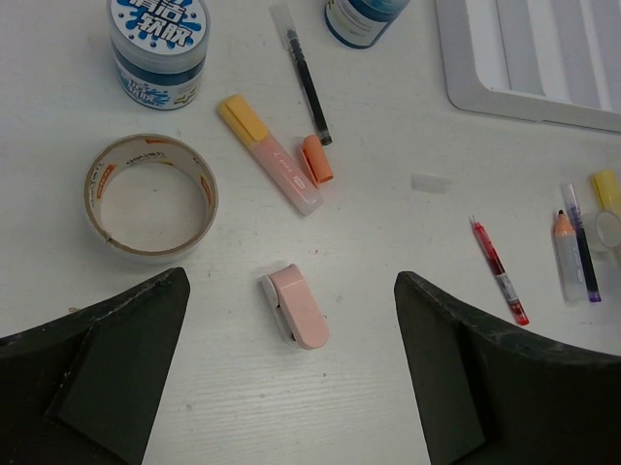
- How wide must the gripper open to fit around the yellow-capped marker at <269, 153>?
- about 2.3 cm
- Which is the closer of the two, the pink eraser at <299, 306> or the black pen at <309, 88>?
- the pink eraser
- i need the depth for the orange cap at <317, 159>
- about 32.3 cm
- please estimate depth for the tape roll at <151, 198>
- about 29.0 cm
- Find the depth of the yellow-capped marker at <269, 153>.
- about 31.4 cm
